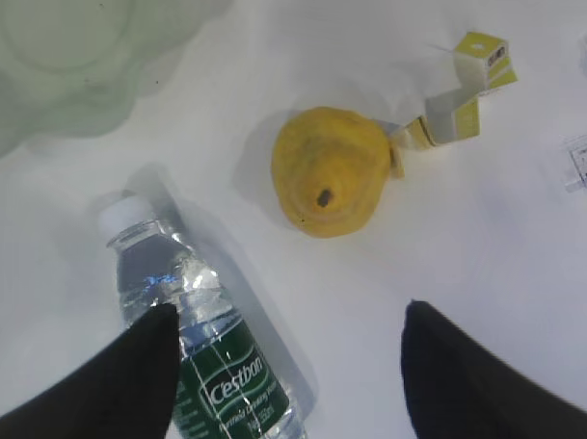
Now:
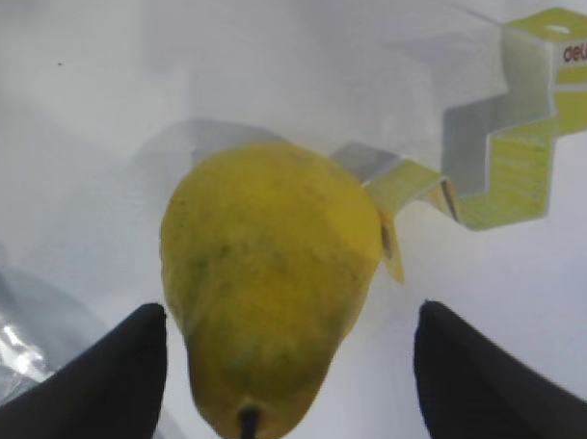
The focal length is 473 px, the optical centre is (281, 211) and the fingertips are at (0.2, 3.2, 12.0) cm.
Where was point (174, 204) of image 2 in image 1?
[278, 140]
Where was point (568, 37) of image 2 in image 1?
[485, 51]
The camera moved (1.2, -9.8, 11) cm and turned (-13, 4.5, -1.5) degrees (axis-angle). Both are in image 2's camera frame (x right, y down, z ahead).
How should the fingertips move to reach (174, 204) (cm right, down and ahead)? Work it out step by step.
Match in image 1: (278, 140)
Lens distortion: small
With the camera's turn undone = (278, 140) rotated by (13, -4.5, 1.5) degrees = (243, 23)
Disparity in y = 23 - 204 = -181 px
Pixels from centre = 23 - 211 = -188 px
Depth = (focal length * move down - pixels from centre * move ahead) / disparity = (473 * (-9.8) - (-188) * 11) / (-181) = (-4635.4 - (-2068)) / (-181) = -2567.4 / (-181) = 14.2 cm
Right of the camera = (x - centre x) * depth / focal length = (174 - 281) * 14.2 / 473 = -3.2 cm
Down from the camera = (y - centre y) * depth / focal length = (204 - 211) * 14.2 / 473 = -0.2 cm
From the fingertips = (right, down, depth) - fingertips = (-3.2, -0.2, 14.2) - (0.2, 3.2, 12.0) = (-3.4, -3.4, 2.2) cm
Between the fingers? no
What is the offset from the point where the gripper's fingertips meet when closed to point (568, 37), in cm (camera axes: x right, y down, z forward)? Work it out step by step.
Match in image 1: (485, 51)
Lens distortion: small
With the camera's turn undone = (485, 51) rotated by (13, -4.5, 1.5) degrees = (467, -67)
Disparity in y = -67 - 37 = -104 px
Pixels from centre = -67 - 211 = -278 px
Depth = (focal length * move down - pixels from centre * move ahead) / disparity = (473 * (-9.8) - (-278) * 11) / (-104) = (-4635.4 - (-3058)) / (-104) = -1577.4 / (-104) = 15.2 cm
Right of the camera = (x - centre x) * depth / focal length = (568 - 281) * 15.2 / 473 = 9.2 cm
Down from the camera = (y - centre y) * depth / focal length = (37 - 211) * 15.2 / 473 = -5.6 cm
From the fingertips = (right, down, depth) - fingertips = (9.2, -5.6, 15.2) - (0.2, 3.2, 12.0) = (9.0, -8.8, 3.2) cm
Between the fingers? no
